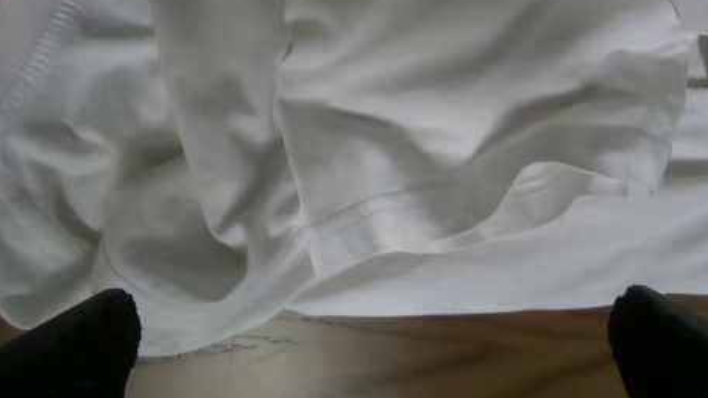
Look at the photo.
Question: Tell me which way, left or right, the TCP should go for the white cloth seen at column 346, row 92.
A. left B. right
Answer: A.

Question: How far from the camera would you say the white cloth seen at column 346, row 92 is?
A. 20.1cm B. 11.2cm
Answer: A.

